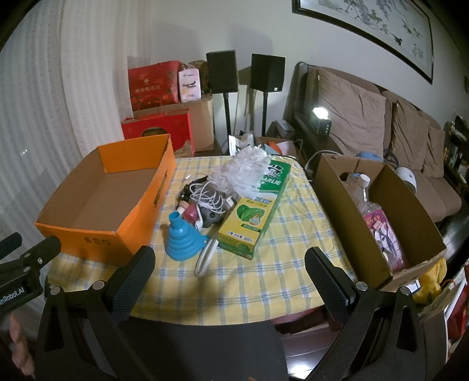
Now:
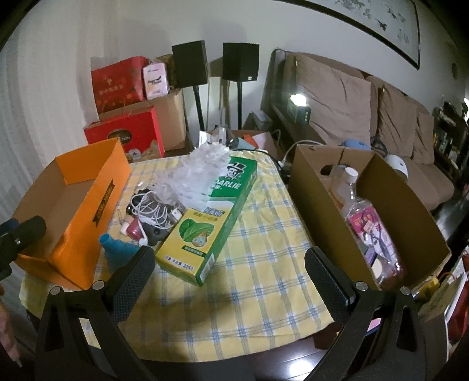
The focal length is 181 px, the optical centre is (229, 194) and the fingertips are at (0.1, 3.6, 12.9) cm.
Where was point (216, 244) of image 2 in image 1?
[266, 224]
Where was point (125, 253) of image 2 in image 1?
[189, 230]
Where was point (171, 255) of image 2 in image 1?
[232, 230]
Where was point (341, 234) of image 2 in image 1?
[358, 226]
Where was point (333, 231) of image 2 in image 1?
[351, 223]
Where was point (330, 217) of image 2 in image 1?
[350, 212]
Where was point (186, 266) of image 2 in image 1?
[246, 238]
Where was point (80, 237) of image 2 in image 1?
[144, 216]
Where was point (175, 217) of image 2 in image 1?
[228, 203]
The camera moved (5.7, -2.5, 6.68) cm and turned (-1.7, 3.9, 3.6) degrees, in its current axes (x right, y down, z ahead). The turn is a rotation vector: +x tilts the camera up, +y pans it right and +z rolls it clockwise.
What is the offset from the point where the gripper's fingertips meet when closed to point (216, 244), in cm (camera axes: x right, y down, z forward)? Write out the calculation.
In image 1: (266, 224)
Lens distortion: small
Corrected for the turn = (266, 224) rotated by (1.7, -3.9, -3.6) degrees = (255, 216)
Shift in x = 255 - 216 = 39 px
Pixels from centre = 255 - 229 = 26 px
Depth = (focal length × move right - pixels from centre × move ahead) / shift = (181 × 5.7 - 26 × 6.68) / 39 = (1031.7 - 173.68) / 39 = 858.02 / 39 = 22.0 cm
Right of the camera ≈ -1.6 cm
Down from the camera ≈ 6.2 cm
Offset = (right, down, depth) - fingertips = (-1.6, 6.2, 22.0) - (0.1, 3.6, 12.9) = (-1.7, 2.6, 9.1) cm
Between the fingers? no
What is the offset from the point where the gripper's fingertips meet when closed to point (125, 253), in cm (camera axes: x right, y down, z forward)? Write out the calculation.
In image 1: (189, 230)
Lens distortion: too large to triangulate
Depth by eye ≈ 19.4 cm
Right of the camera ≈ -13.2 cm
Down from the camera ≈ 7.4 cm
Offset = (right, down, depth) - fingertips = (-13.2, 7.4, 19.4) - (0.1, 3.6, 12.9) = (-13.3, 3.8, 6.5) cm
Between the fingers? no
